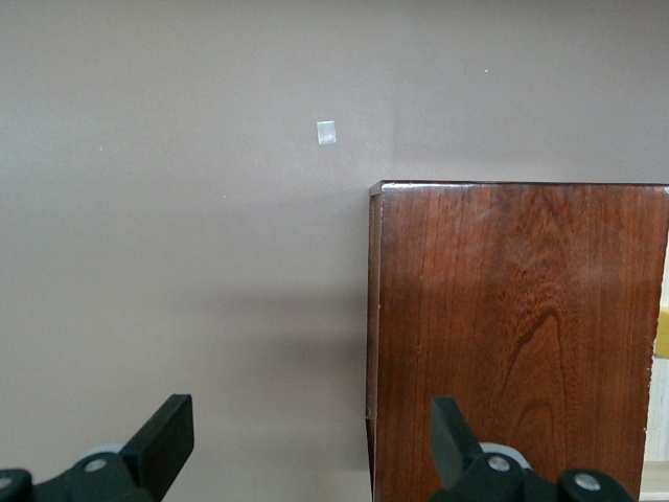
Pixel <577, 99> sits 54.4 centimeters from the camera.
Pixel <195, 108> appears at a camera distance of 55.1 centimeters.
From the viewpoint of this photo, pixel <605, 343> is 37.0 centimeters away.
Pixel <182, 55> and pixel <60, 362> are 47.9 centimeters apart.
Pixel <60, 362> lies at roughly 59.9 centimeters from the camera.
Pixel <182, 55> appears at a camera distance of 54.2 centimeters.
